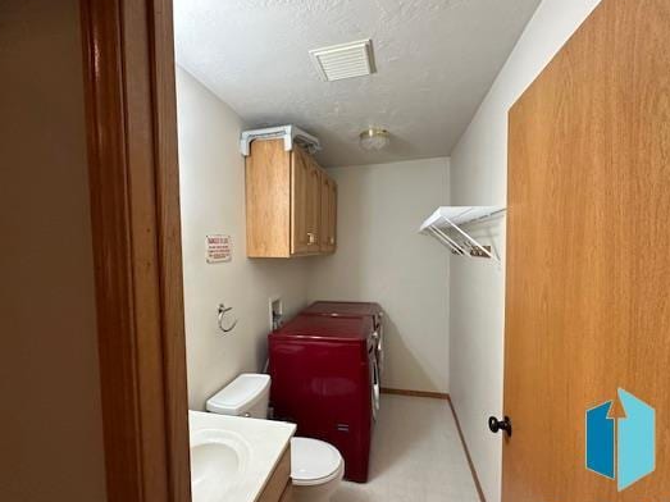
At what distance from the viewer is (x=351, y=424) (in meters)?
1.99

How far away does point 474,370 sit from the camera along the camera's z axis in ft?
6.90

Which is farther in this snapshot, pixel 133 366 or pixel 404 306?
pixel 404 306

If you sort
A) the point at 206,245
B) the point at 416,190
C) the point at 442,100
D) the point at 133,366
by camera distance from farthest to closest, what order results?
the point at 416,190
the point at 442,100
the point at 206,245
the point at 133,366

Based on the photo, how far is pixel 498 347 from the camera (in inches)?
63.0

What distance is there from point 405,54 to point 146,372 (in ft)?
5.10

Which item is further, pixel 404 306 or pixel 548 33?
pixel 404 306

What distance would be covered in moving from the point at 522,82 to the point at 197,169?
145 centimetres

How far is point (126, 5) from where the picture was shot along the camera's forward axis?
46 cm

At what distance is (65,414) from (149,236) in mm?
327

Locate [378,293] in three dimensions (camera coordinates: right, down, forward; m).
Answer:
(0.43, 0.46, 3.40)

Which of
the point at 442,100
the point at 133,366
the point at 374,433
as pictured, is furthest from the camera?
the point at 374,433

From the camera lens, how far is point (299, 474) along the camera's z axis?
151cm

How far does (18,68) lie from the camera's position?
0.49m

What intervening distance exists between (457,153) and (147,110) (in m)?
2.65

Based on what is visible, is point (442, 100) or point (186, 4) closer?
point (186, 4)

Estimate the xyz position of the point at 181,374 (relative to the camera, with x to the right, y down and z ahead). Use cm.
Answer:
(-28, 23, 55)

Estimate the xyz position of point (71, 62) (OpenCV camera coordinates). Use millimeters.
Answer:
(-404, -287, 473)

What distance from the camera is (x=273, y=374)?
80.7 inches

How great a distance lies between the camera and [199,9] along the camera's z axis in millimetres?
1146

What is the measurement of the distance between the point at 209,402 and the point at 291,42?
5.50 ft

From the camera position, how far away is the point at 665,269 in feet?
1.68

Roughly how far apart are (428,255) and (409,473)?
1877 mm
